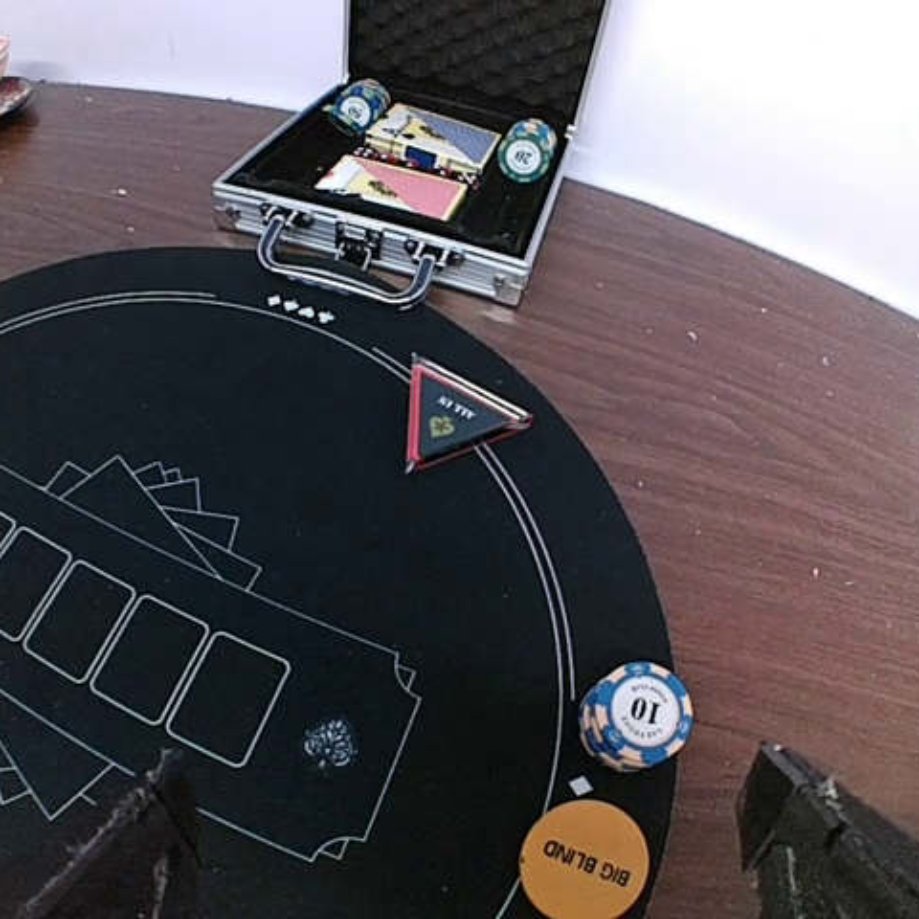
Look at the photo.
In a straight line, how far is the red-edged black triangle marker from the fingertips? Roughly 23.1 cm
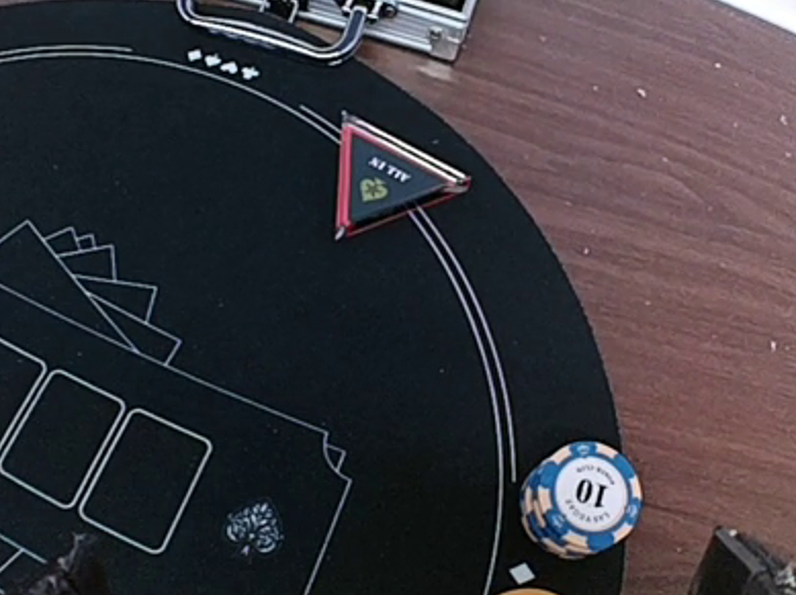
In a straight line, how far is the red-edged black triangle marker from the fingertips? Roughly 23.2 cm
